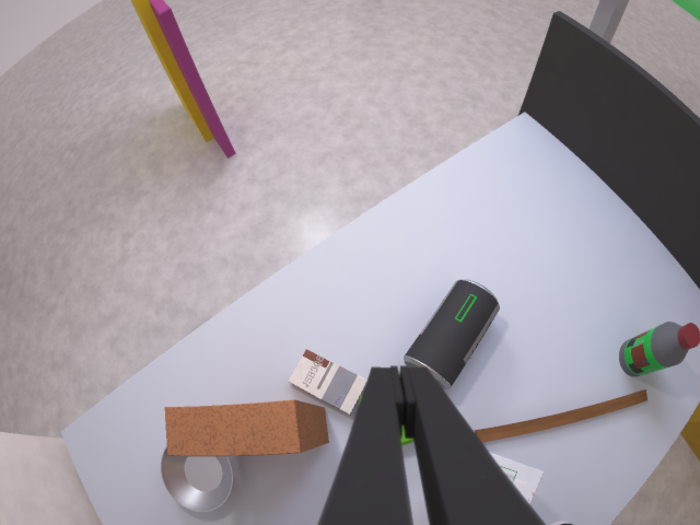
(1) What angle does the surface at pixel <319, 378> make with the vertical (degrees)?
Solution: 90
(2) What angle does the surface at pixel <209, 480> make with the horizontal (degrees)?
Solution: 0
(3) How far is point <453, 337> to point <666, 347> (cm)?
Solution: 27.0
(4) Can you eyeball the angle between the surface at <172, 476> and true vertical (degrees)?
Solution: 45
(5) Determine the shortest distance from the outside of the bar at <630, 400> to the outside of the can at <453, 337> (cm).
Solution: 6.6
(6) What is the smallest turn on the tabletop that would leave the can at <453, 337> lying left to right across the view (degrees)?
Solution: 53
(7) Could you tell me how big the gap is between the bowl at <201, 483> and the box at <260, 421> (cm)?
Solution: 0.4
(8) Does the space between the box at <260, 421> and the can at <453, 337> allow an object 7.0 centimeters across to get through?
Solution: Yep.
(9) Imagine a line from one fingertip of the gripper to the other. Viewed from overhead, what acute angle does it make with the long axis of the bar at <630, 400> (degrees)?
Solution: 6
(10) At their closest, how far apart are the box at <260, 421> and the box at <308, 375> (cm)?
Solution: 0.7
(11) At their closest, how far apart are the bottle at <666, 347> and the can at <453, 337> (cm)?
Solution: 20.3
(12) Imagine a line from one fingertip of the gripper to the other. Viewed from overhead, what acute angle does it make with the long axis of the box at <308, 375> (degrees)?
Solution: 26
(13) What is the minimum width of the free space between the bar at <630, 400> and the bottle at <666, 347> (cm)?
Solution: 2.2
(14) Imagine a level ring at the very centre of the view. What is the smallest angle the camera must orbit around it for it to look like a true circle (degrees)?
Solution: 24
